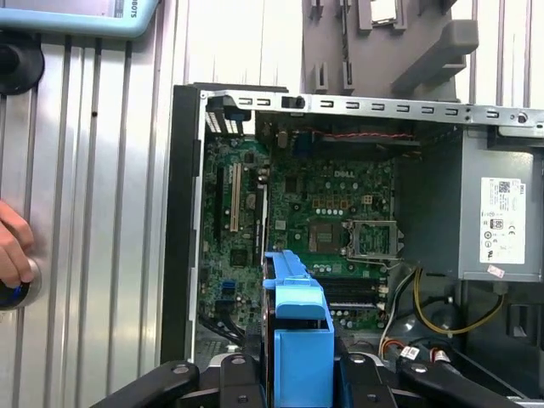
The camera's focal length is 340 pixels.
the spot at column 155, row 58 ↔ the grey power supply box at column 501, row 213 distance: 17.7 inches
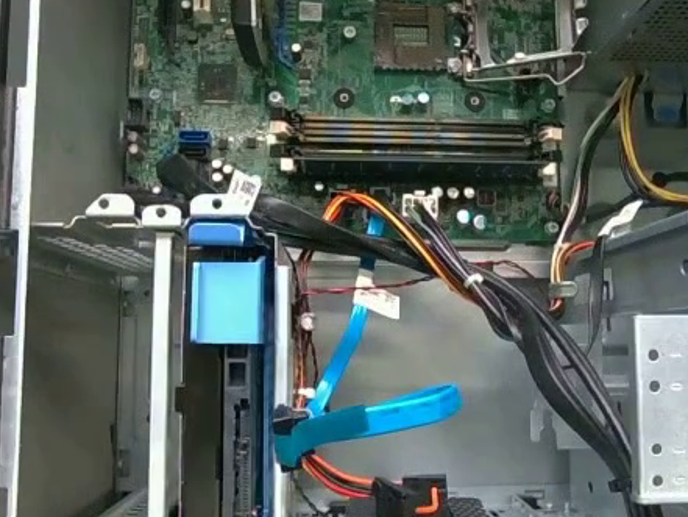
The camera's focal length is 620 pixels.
the flat blue-framed disk at column 228, row 408 ↔ the spot at column 208, row 249 distance: 2.1 inches
